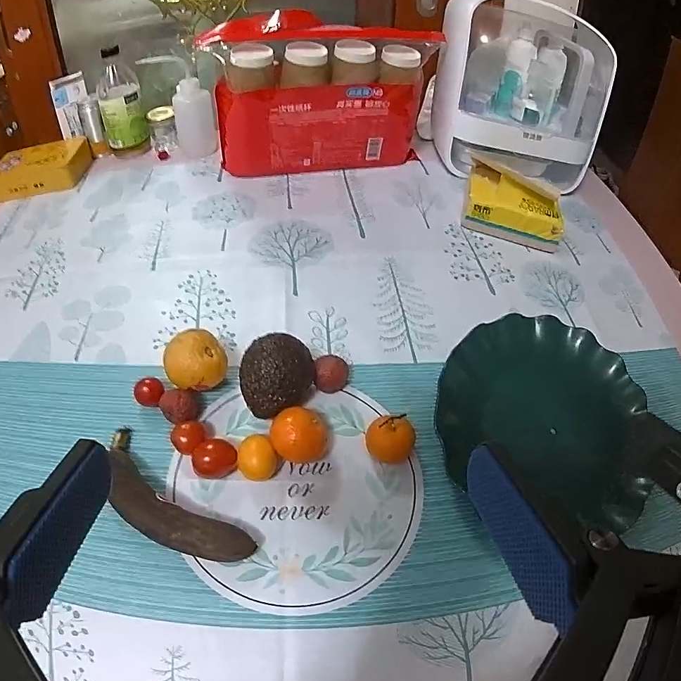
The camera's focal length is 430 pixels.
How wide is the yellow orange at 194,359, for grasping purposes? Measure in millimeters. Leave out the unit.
55
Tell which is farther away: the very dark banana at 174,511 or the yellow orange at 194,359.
yellow orange
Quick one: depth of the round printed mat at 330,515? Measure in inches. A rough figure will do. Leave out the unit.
12
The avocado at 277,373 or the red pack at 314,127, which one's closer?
avocado
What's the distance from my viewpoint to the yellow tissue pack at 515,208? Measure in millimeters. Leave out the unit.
464
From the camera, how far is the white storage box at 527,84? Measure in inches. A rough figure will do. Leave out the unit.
19
